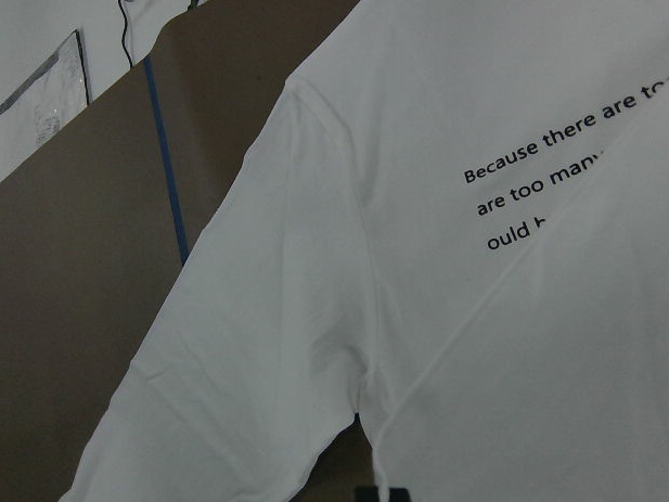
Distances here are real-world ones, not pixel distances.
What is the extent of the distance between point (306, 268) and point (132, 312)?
0.194 meters

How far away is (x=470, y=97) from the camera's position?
325 millimetres

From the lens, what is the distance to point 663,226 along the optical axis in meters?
0.257

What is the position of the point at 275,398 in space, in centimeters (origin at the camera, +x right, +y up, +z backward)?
(-4.2, -10.7, -36.5)

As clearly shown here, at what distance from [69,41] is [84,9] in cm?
5.6

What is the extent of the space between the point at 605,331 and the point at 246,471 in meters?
0.261

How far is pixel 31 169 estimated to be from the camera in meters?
0.599

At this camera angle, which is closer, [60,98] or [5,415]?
[5,415]

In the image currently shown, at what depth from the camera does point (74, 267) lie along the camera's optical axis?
52.2cm

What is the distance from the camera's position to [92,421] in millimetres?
466

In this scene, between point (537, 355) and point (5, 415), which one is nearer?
point (537, 355)

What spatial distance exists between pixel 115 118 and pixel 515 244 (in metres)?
0.430

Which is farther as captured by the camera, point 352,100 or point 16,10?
point 16,10

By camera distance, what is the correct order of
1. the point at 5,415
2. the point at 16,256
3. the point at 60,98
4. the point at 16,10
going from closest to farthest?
the point at 5,415, the point at 16,256, the point at 60,98, the point at 16,10

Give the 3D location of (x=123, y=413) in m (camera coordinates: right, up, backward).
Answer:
(-0.187, -0.144, -0.445)

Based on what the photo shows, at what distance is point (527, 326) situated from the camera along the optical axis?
277 mm

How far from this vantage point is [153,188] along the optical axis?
47.6 cm

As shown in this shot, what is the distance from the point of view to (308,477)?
0.339 meters

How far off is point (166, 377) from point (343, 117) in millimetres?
260

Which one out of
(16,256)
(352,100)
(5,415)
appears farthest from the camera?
(16,256)

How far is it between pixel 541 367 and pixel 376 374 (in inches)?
4.08

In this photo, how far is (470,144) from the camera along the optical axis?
32.0 cm

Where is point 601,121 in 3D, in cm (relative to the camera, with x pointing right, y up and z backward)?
(15.1, 7.3, -28.2)
